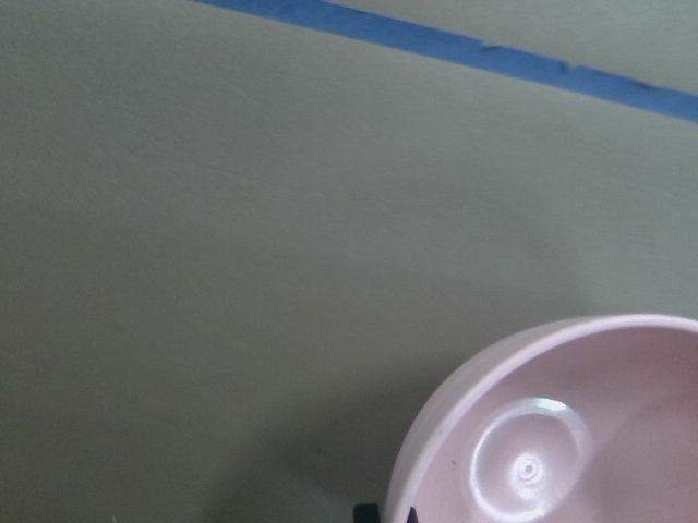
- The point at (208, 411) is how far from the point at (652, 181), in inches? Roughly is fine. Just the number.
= 8
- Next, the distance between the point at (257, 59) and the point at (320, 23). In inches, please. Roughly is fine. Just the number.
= 1
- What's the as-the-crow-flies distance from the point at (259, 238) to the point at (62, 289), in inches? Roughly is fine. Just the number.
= 3
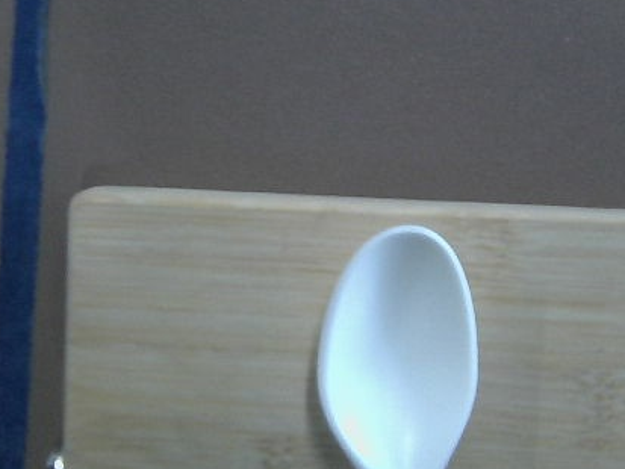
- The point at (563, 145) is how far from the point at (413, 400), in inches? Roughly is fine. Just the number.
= 3
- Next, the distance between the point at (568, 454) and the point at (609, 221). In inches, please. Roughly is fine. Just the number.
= 2
